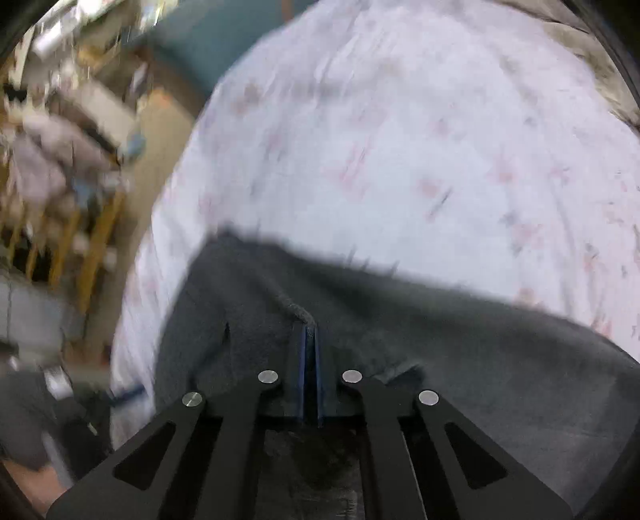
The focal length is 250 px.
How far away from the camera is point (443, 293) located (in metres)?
0.148

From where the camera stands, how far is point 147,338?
0.227 meters

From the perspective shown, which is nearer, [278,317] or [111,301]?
[278,317]

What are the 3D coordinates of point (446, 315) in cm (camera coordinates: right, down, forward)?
(8.9, 3.2, 14.3)

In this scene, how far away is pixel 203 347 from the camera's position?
172mm

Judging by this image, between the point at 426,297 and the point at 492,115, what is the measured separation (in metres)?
0.245

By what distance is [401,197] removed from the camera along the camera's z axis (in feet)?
0.666

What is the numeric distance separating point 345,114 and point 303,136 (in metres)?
0.058

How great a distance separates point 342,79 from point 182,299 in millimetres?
331

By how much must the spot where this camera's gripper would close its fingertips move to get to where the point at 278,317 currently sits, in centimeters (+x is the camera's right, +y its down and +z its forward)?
(-2.3, -0.2, 3.2)

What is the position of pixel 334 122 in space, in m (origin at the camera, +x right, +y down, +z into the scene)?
(0.027, -0.165, 0.248)

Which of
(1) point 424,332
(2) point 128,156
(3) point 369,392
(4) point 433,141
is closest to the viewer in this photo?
(3) point 369,392

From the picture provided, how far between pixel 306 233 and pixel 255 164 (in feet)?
0.369

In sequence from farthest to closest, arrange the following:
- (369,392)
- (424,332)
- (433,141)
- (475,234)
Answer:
(433,141)
(475,234)
(424,332)
(369,392)

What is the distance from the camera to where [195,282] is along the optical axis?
7.87 inches

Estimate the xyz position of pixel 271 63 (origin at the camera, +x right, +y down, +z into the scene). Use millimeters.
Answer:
(-66, -343, 309)

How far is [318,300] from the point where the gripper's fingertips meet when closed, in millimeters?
38

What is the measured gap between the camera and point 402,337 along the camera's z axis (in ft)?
0.480

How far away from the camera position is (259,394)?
0.072 metres

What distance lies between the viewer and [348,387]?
0.248 ft

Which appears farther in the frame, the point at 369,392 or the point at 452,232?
the point at 452,232

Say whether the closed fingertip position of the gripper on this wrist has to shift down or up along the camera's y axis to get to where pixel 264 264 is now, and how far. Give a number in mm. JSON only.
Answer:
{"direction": "up", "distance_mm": 38}

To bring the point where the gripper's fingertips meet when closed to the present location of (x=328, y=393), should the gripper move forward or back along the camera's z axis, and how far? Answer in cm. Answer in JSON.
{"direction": "back", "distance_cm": 5.3}

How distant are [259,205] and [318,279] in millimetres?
113

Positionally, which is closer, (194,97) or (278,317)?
(278,317)

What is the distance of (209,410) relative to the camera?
6.4 centimetres
